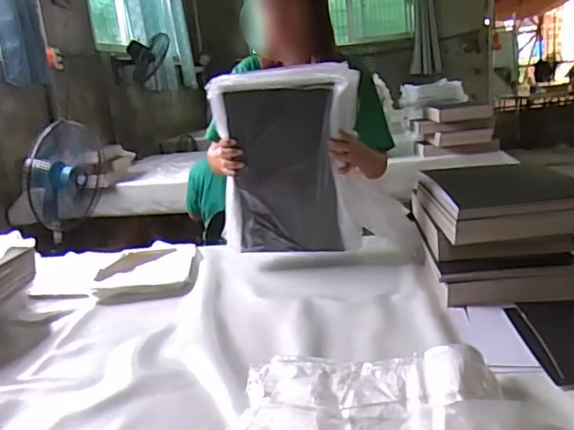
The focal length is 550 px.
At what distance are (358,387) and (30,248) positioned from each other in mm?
801

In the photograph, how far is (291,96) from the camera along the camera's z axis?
115.9 cm

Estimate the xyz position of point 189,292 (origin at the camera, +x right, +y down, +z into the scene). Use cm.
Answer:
(-20.6, 16.3, 117.0)

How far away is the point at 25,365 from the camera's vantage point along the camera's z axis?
94.7 cm

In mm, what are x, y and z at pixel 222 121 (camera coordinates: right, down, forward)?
(-140, -204, 1199)

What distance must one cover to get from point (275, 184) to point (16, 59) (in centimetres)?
186.9

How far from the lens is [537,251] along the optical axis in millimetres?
1008

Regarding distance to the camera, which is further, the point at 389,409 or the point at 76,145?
the point at 76,145

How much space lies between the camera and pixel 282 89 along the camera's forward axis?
1.158 m

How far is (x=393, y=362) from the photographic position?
2.536ft

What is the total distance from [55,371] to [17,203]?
182.6 cm

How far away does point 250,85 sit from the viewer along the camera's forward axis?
1.170 metres

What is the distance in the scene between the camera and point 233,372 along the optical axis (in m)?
0.835

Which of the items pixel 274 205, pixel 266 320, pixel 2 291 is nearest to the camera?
pixel 266 320

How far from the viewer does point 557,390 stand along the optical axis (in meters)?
0.696

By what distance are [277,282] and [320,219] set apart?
17.0 cm

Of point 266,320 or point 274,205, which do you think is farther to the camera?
point 274,205

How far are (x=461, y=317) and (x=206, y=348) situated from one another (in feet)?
1.418

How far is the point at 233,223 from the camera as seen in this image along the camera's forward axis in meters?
1.264

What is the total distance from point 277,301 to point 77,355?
1.217 feet

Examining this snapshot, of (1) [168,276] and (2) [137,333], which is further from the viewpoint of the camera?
(1) [168,276]

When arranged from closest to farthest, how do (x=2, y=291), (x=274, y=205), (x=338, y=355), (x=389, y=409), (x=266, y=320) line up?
(x=389, y=409) → (x=338, y=355) → (x=266, y=320) → (x=2, y=291) → (x=274, y=205)

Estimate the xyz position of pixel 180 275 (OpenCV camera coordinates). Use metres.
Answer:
(-0.238, 0.135, 1.235)
